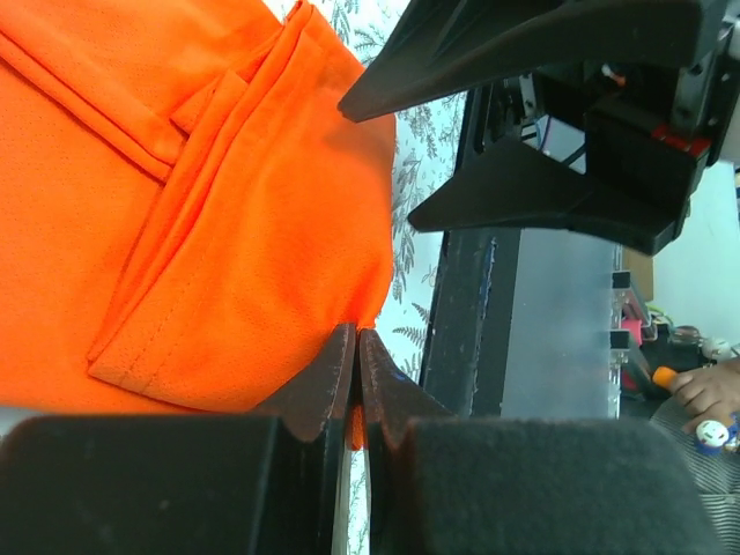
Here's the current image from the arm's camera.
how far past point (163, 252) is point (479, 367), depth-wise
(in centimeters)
It's 21.8 cm farther away.
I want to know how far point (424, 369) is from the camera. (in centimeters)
It's 30.8 cm away.
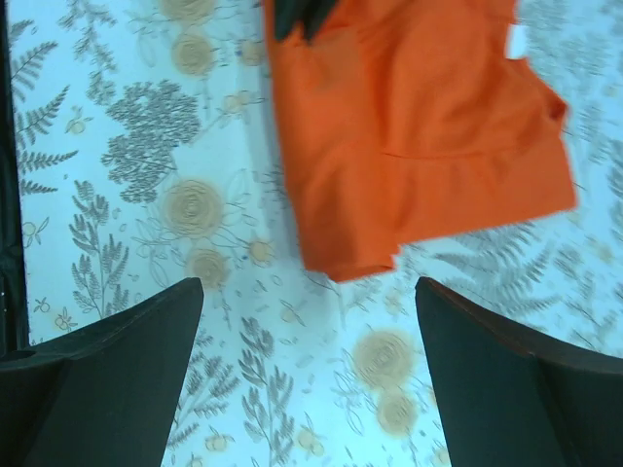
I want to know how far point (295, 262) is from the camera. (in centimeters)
It's 26.9 cm away.
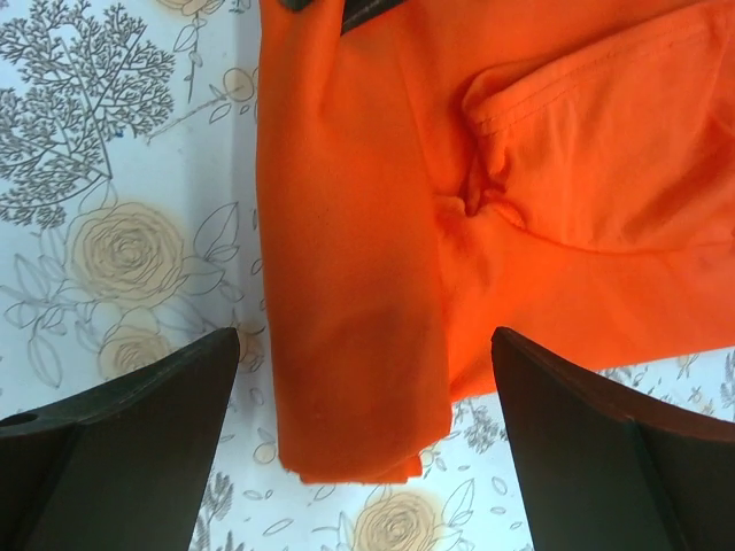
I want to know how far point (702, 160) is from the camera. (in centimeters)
It's 22.9 cm away.
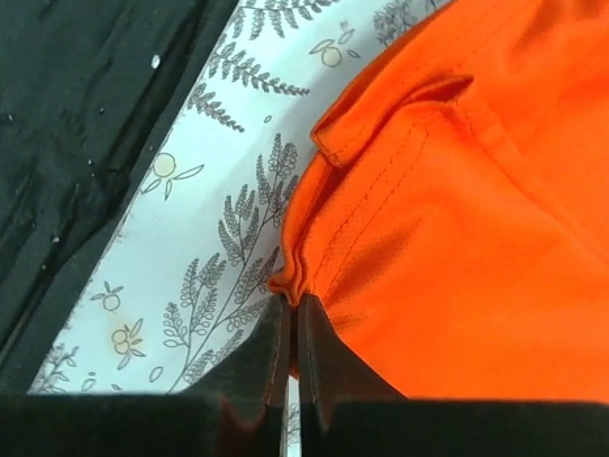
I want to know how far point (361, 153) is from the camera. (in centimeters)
It's 16.9 cm away.
